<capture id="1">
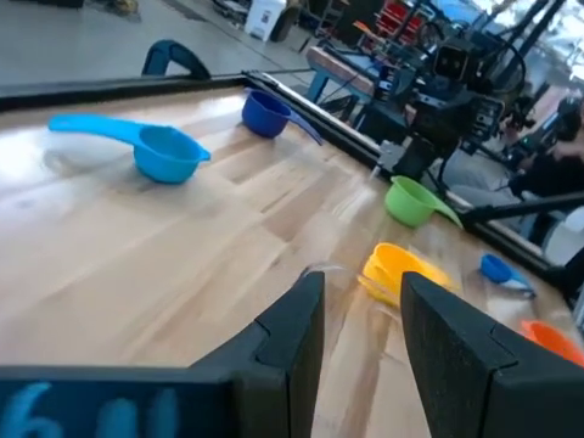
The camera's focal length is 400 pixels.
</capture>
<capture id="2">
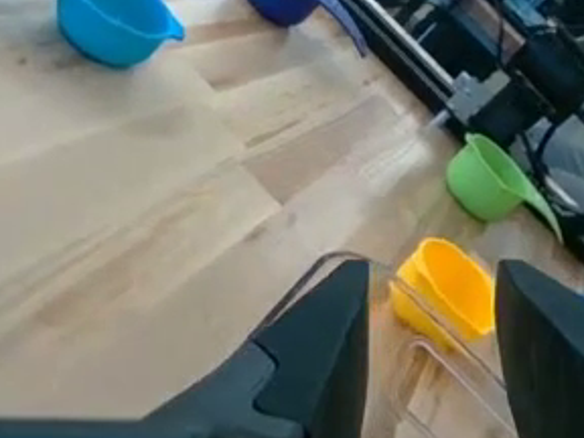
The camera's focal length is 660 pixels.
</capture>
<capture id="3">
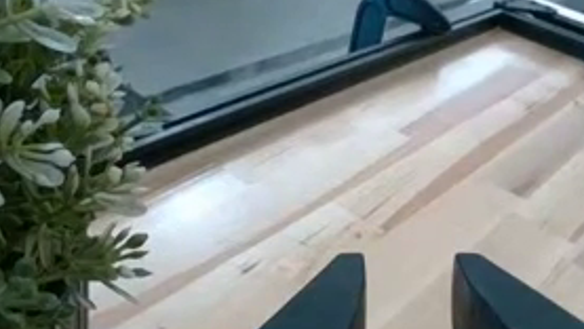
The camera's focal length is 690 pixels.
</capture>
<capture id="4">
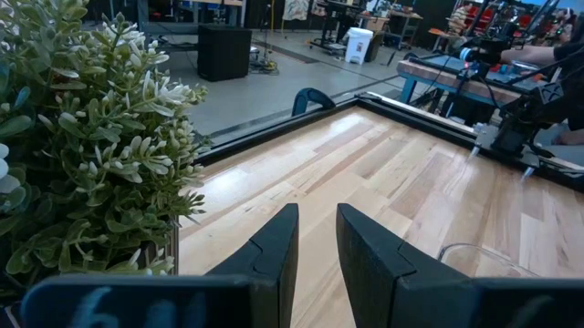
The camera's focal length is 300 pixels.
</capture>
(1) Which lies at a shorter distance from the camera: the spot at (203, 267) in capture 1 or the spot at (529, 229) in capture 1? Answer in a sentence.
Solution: In the depth comparison of the spot at (203, 267) in capture 1 and the spot at (529, 229) in capture 1, the closer one is the spot at (203, 267) in capture 1.
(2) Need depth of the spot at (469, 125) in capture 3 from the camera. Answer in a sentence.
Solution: The estimated depth of the spot at (469, 125) in capture 3 from the camera is 1.8 feet.
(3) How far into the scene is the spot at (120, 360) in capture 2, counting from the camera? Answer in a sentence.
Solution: Seen from the camera, the spot at (120, 360) in capture 2 lies at a depth of 0.9 feet.
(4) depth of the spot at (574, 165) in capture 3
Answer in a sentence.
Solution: As far as I can tell, the spot at (574, 165) in capture 3 is 1.7 feet from the camera.
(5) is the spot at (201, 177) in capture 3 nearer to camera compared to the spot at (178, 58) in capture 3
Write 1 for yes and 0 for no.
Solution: 1
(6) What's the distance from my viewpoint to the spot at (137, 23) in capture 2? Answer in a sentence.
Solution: The spot at (137, 23) in capture 2 sits 1.4 feet from the camera.
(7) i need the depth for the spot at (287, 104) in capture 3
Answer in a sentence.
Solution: The camera's distance to the spot at (287, 104) in capture 3 comes out to 1.8 feet.
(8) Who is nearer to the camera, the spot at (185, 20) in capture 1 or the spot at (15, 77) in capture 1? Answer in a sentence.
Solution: For the spot at (185, 20) in capture 1 versus the spot at (15, 77) in capture 1, closer to the camera is the spot at (15, 77) in capture 1.
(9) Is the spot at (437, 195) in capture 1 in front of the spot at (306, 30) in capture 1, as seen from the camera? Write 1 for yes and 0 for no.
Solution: 1
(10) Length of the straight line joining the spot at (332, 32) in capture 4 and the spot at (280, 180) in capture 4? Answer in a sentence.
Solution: As the crow flies, the spot at (332, 32) in capture 4 to the spot at (280, 180) in capture 4 is 19.2 feet.
